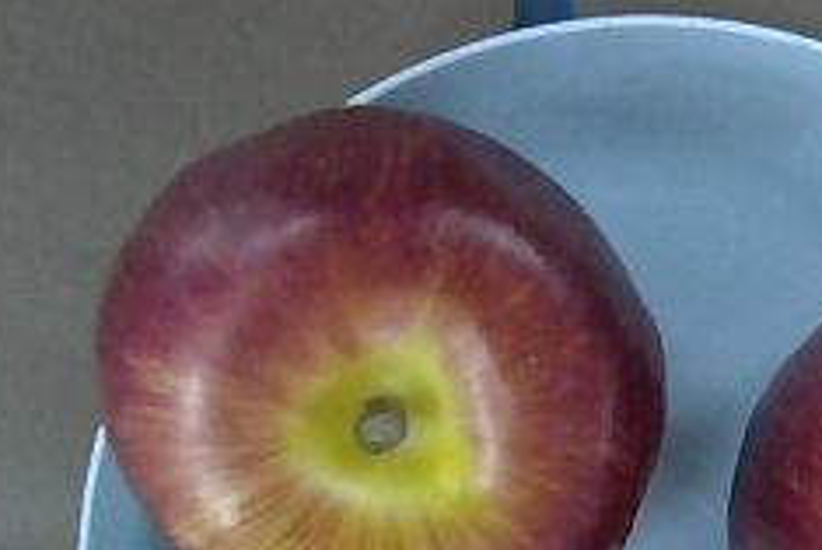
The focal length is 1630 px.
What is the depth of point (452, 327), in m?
0.205
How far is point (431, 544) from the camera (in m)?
0.209
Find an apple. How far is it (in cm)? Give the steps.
Location: (379, 345)
Opposite edges: (158, 527), (604, 243)
Size in pixels = √((604 − 158)² + (527 − 243)²) = 529 px
Physical size ≈ 6.9 cm
Depth = focal length × physical size ÷ size in pixels = 1630 × 6.9 ÷ 529 = 21.3 cm
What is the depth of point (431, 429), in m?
0.208
